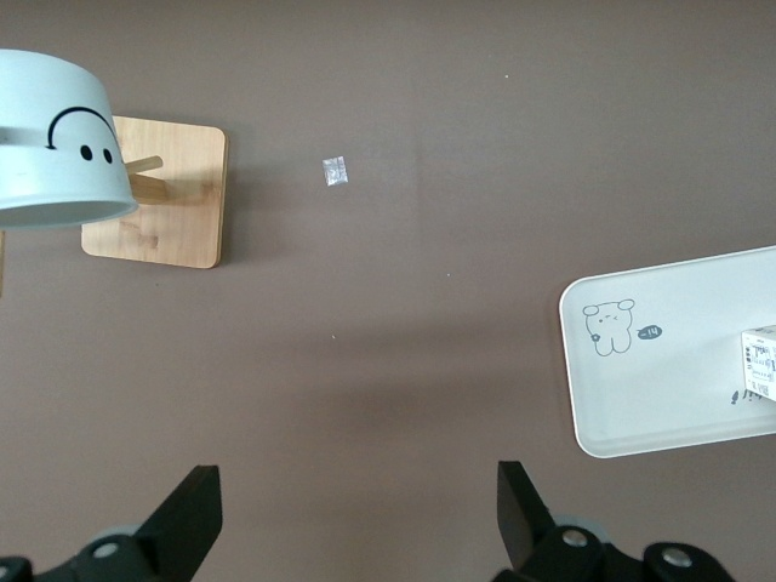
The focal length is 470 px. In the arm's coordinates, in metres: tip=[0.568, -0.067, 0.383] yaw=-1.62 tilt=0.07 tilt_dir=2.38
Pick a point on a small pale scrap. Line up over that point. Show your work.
Small pale scrap: pixel (336, 171)
Where the gripper would land: (398, 302)
Gap right in the image ≈ -0.067 m
Gap up in the image ≈ 0.150 m
Image right, in the arm's axes = (cos(yaw), sin(yaw)) = (cos(-1.62), sin(-1.62)) = (-0.049, -0.999)
Image up, in the arm's axes = (-sin(yaw), cos(yaw)) = (0.999, -0.049)
Move = gap right × image right + gap up × image up = -0.067 × (-0.049, -0.999) + 0.150 × (0.999, -0.049) = (0.153, 0.060) m
Goal = tip + move = (0.568, -0.067) + (0.153, 0.060) = (0.721, -0.007) m
Length of the move = √(0.153² + 0.060²) = 0.164 m
Already lined up (within 0.02 m)? 0.164 ≥ 0.02, so no
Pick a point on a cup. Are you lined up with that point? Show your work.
Cup: pixel (53, 146)
Where the gripper would land: (398, 302)
Gap right in the image ≈ -0.183 m
Gap up in the image ≈ 0.135 m
Image right, in the arm's axes = (cos(yaw), sin(yaw)) = (cos(-1.62), sin(-1.62)) = (-0.049, -0.999)
Image up, in the arm's axes = (-sin(yaw), cos(yaw)) = (0.999, -0.049)
Move = gap right × image right + gap up × image up = -0.183 × (-0.049, -0.999) + 0.135 × (0.999, -0.049) = (0.144, 0.176) m
Goal = tip + move = (0.568, -0.067) + (0.144, 0.176) = (0.712, 0.109) m
Length of the move = √(0.144² + 0.176²) = 0.227 m
Lined up (within 0.02 m)? 0.227 ≥ 0.02, so no
